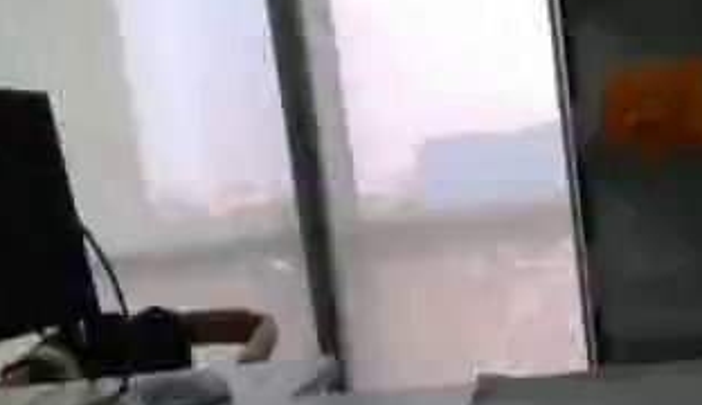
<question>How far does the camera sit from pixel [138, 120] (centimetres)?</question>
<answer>Approximately 217.0cm.</answer>
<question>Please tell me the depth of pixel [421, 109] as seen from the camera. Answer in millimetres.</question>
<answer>Somewhere near 1907mm.</answer>
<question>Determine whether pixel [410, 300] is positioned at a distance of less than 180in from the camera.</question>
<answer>Yes</answer>
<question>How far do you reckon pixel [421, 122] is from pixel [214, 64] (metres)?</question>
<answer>Estimated: 0.589m.</answer>
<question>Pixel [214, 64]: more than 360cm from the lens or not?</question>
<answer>No</answer>
